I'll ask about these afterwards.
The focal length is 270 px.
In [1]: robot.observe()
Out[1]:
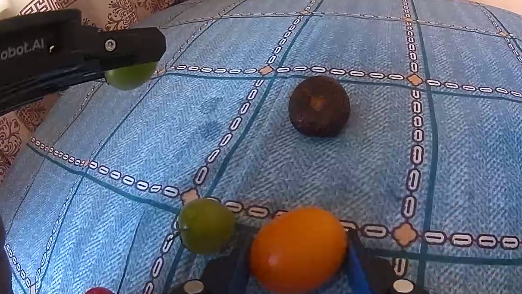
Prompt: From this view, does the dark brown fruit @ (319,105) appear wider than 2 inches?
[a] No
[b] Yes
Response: [a]

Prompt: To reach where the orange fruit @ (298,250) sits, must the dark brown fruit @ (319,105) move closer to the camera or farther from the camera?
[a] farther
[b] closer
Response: [b]

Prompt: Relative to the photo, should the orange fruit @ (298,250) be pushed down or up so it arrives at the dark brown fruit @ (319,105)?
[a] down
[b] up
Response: [b]

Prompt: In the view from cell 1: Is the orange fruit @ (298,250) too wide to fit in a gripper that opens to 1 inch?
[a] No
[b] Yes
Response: [b]

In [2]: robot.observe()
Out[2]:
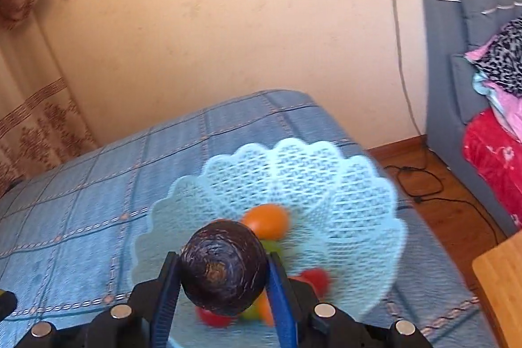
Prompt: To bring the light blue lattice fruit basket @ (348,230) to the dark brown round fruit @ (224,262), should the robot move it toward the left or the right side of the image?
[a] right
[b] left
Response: [b]

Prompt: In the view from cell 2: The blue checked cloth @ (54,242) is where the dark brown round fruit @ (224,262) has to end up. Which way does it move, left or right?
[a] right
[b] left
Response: [b]

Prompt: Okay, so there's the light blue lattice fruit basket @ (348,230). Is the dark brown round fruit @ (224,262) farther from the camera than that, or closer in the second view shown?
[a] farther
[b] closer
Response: [b]

